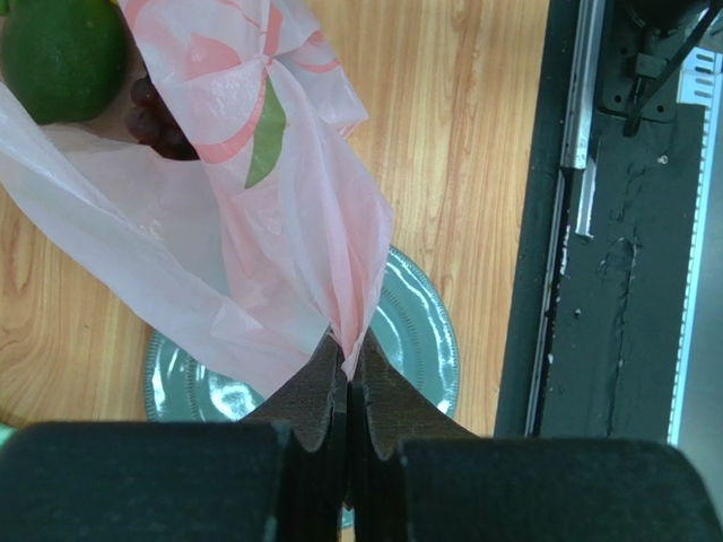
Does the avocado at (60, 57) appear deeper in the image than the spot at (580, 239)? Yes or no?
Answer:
no
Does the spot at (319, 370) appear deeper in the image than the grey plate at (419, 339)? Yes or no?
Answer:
no
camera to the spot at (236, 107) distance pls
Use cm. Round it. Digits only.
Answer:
17
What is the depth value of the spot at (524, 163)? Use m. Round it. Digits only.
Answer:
0.39
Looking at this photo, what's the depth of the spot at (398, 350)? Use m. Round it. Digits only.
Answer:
0.36
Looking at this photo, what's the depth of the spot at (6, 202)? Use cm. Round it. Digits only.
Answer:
32
